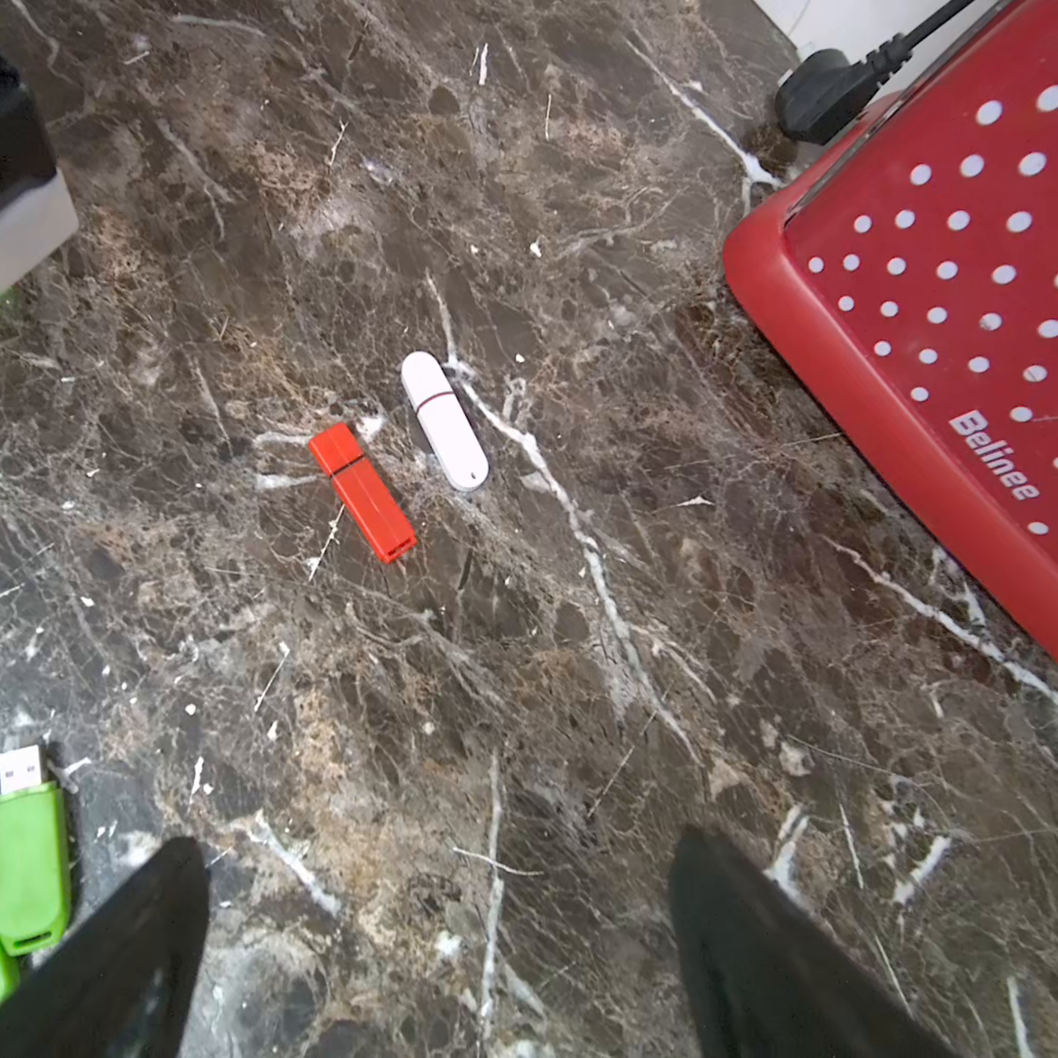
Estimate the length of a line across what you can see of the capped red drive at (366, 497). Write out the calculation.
True size ≈ 5.6 cm
Edges: (324, 430), (403, 555)
Size in the image = sqrt((403 - 324)^2 + (555 - 430)^2) = 148 px
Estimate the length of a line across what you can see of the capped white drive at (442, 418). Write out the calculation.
True size ≈ 6.1 cm
Edges: (411, 353), (476, 488)
Size in the image = sqrt((476 - 411)^2 + (488 - 353)^2) = 150 px
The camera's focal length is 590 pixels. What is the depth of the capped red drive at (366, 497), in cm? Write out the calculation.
Depth = focal length * true size / size in the image = 590 * 5.6 / 148 = 22.3 cm
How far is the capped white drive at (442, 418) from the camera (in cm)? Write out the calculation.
Depth = focal length * true size / size in the image = 590 * 6.1 / 150 = 24.0 cm
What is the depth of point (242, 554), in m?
0.226
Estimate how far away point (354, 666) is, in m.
0.225
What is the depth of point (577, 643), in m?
0.245
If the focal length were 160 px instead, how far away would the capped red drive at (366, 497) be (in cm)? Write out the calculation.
Depth = focal length * true size / size in the image = 160 * 5.6 / 148 = 6.1 cm
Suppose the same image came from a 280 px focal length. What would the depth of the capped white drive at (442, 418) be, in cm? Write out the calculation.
Depth = focal length * true size / size in the image = 280 * 6.1 / 150 = 11.4 cm
